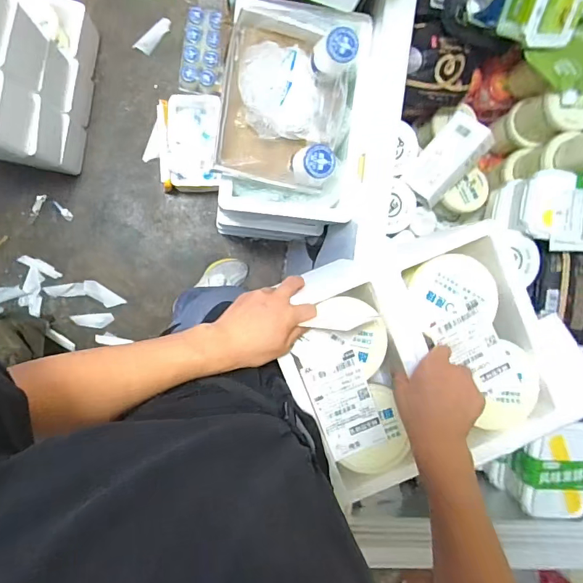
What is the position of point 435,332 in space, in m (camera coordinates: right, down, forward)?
(0.185, 0.051, 0.557)

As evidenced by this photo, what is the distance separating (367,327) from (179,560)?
40.4cm

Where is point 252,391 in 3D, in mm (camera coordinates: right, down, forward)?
(-44, 109, 467)

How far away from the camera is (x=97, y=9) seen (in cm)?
119.8

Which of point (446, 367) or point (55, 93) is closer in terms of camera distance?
point (446, 367)

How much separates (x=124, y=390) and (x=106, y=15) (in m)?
1.31

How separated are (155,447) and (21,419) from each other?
0.312 feet

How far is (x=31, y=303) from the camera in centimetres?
125.5

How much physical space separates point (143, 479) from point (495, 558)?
34.5 centimetres

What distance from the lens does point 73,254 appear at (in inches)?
50.35

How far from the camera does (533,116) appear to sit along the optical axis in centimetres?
92.7

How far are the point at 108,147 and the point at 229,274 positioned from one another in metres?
0.54

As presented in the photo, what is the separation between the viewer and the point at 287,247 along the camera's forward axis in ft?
4.50

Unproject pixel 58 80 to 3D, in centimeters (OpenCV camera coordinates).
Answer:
(-60.4, -54.7, 103.2)

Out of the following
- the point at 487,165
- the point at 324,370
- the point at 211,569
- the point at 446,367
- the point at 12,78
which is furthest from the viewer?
the point at 487,165

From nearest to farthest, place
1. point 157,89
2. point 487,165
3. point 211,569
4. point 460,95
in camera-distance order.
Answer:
point 211,569 < point 460,95 < point 487,165 < point 157,89

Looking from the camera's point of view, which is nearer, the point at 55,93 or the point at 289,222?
the point at 289,222

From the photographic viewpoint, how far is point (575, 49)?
0.83 metres

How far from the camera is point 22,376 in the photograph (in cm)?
34.2

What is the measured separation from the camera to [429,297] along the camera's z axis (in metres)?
0.56

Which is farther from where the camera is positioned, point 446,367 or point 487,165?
point 487,165

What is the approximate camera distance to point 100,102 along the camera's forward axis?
1.25 metres

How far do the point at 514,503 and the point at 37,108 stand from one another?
1368 millimetres
